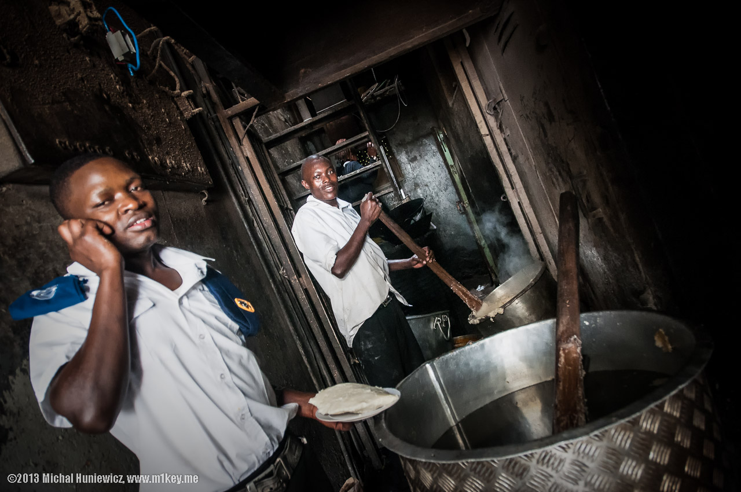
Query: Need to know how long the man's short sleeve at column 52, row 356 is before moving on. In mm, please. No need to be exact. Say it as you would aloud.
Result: Two hundred thirty millimetres
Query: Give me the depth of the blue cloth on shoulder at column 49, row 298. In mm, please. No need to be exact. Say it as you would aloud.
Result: Nine hundred thirteen millimetres
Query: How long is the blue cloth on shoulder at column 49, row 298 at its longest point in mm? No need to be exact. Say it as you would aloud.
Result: One hundred seventy-seven millimetres
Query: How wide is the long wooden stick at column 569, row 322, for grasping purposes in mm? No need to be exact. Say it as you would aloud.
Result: Fifty-six millimetres
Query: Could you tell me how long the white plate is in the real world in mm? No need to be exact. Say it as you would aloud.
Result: Two hundred sixteen millimetres
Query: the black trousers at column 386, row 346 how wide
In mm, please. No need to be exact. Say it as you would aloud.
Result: Three hundred sixty-five millimetres
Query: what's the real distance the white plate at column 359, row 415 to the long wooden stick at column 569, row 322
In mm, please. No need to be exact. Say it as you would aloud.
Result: Five hundred eighty-five millimetres
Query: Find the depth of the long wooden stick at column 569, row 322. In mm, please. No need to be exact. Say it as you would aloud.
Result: One thousand eighty-seven millimetres
